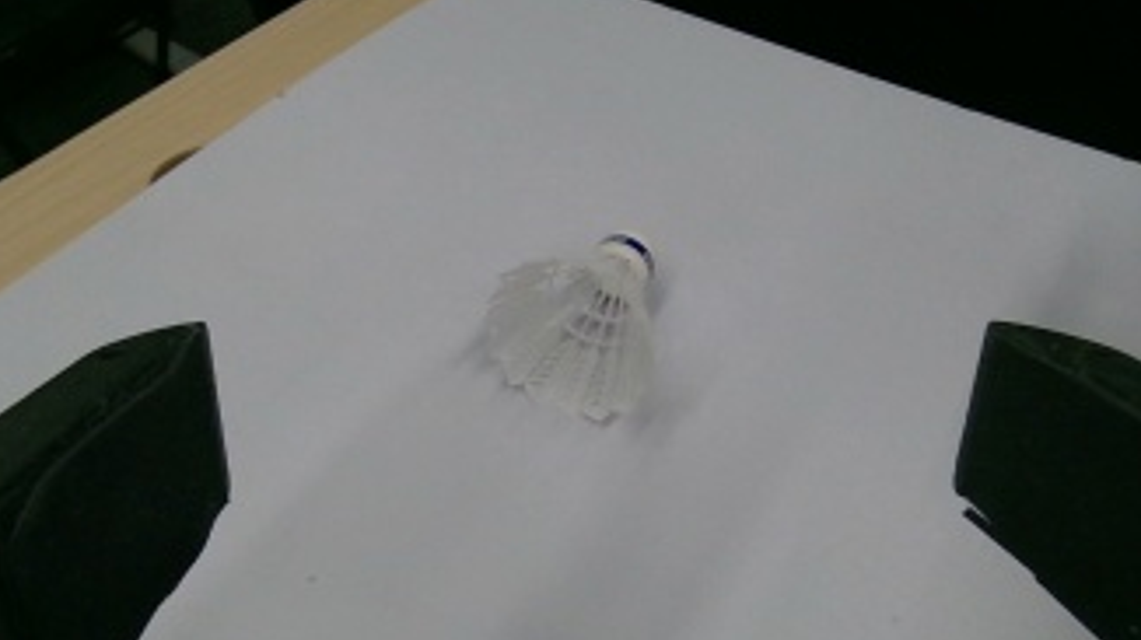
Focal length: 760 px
<question>Planning a pinch grasp on the shuttlecock: how wide is it?
[1] 2.6 in
[2] 9.1 in
[3] 4.8 in
[4] 17.2 in</question>
<answer>[1] 2.6 in</answer>
<question>What's the camera depth reading for the shuttlecock?
[1] 12.1 in
[2] 7.0 in
[3] 4.1 in
[4] 2.4 in</question>
<answer>[1] 12.1 in</answer>
